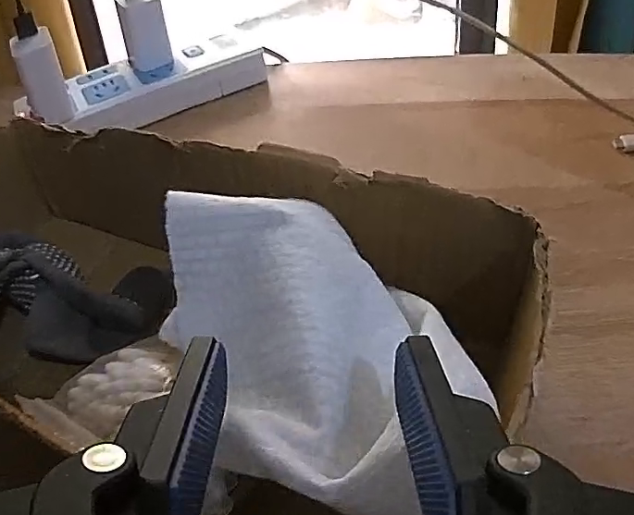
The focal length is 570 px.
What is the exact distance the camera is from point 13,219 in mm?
281

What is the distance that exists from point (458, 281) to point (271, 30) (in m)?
1.977

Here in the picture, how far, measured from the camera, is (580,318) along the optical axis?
0.235 meters

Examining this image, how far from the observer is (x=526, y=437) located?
200 mm

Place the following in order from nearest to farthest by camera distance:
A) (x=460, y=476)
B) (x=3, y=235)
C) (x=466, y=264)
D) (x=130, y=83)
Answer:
(x=460, y=476) → (x=466, y=264) → (x=3, y=235) → (x=130, y=83)

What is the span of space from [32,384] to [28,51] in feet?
0.688

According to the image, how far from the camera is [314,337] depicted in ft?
0.482

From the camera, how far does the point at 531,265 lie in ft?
0.587

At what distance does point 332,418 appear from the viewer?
136 mm

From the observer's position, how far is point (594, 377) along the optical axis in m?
0.214

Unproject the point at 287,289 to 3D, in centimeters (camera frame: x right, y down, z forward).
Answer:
(-0.8, 0.9, 15.7)

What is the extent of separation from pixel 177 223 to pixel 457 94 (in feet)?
0.880

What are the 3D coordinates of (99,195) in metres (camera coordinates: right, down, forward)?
(-0.111, -0.030, 0.275)

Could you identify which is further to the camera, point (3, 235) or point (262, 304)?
point (3, 235)

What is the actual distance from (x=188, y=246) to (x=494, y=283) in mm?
112

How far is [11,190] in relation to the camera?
10.84 inches
